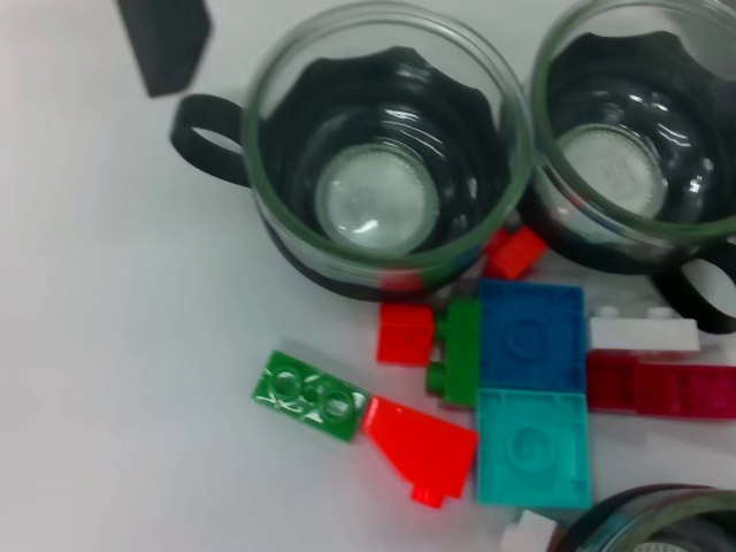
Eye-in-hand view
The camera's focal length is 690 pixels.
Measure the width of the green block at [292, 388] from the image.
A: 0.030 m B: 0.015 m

B

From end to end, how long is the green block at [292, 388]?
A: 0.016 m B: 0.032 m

B

